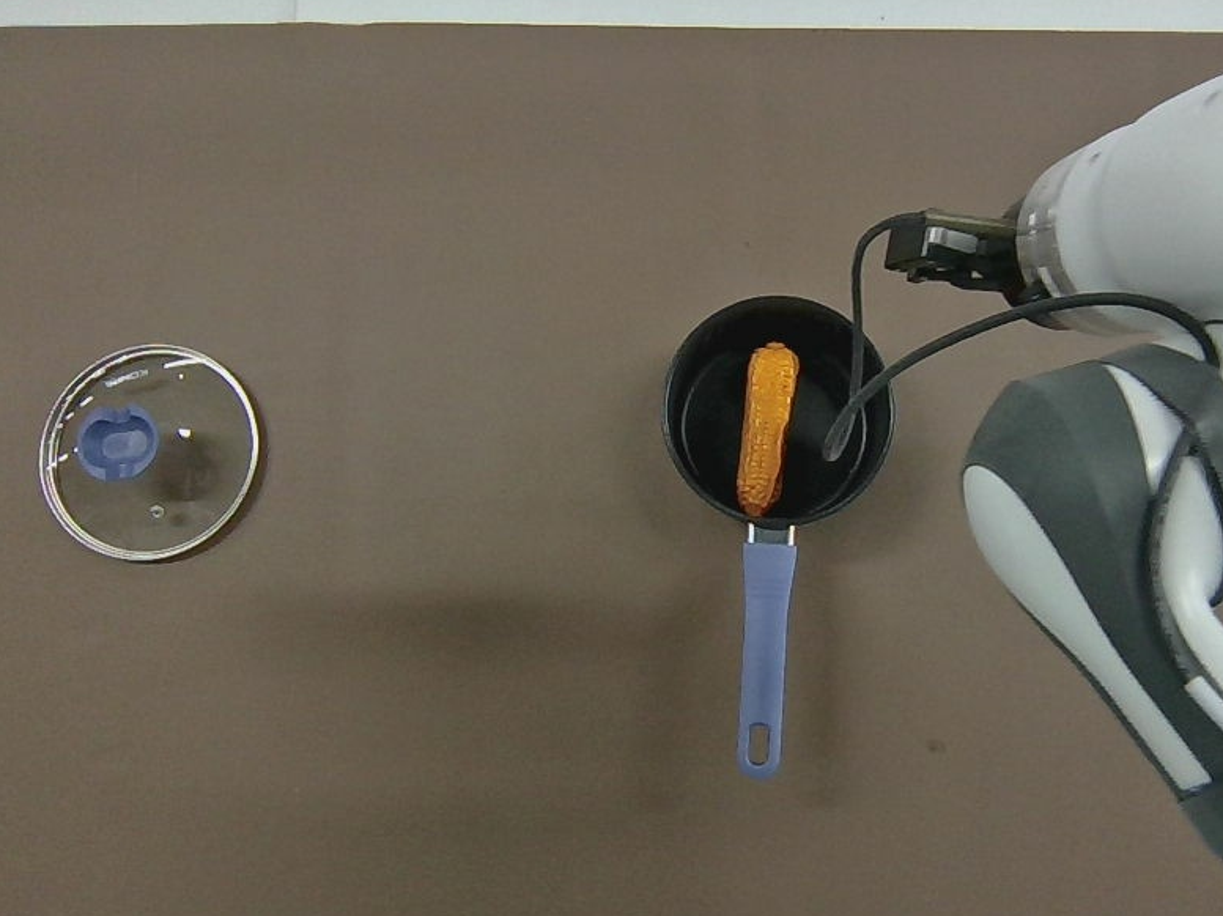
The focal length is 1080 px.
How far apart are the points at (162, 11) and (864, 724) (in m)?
0.848
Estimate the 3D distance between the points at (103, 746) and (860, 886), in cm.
59.3
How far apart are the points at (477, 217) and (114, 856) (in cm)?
57.0
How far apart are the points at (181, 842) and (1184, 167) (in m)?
0.837
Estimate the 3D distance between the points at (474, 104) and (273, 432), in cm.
32.2
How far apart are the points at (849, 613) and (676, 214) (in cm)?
36.0
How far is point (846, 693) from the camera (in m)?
0.855
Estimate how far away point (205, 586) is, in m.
0.852
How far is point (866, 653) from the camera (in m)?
0.858
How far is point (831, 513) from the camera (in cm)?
87.1
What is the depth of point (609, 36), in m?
0.929
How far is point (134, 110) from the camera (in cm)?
92.2
